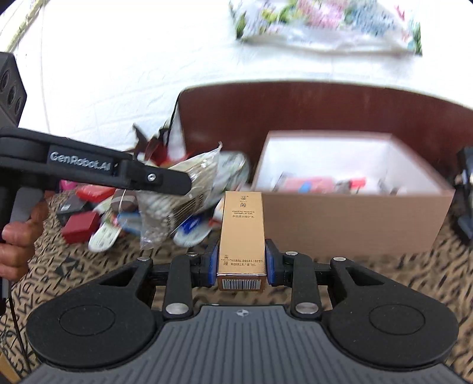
[request] versus the cardboard container at [242, 261], is the red box at [79, 228] farther or closer in camera depth?
[reply] Farther
[request] Getting the red box at [79, 228] to the cardboard container at [242, 261] means moving it which way on screen, right or left?
[reply] Right
[request] Is the cardboard container at [242, 261] wider than 5.8 cm across? Answer yes or no.
[reply] No
